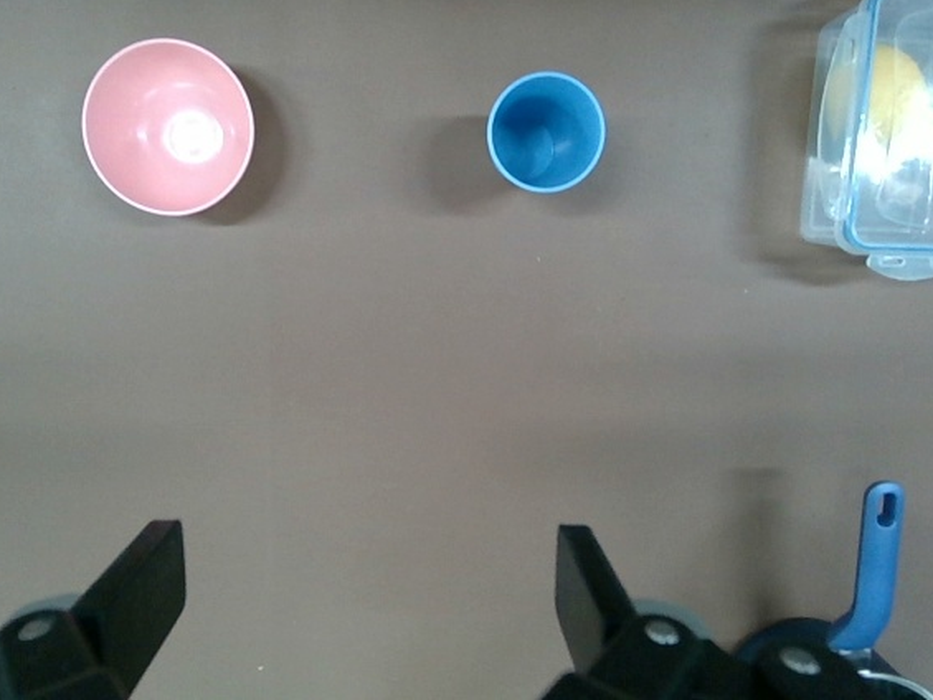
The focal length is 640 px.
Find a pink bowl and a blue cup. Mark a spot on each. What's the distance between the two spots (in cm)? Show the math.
Pink bowl: pixel (167, 121), depth ~ 53.9 cm
Blue cup: pixel (549, 121), depth ~ 51.9 cm
Offset across the image ~ 31.9 cm
Depth offset = 53.9 - 51.9 = 2.0 cm
Distance = sqrt(offset across the image**2 + depth offset**2) = sqrt(31.9**2 + 2.0**2) = 32.0 cm
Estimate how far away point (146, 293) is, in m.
0.570
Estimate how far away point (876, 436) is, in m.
0.585
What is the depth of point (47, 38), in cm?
54.2
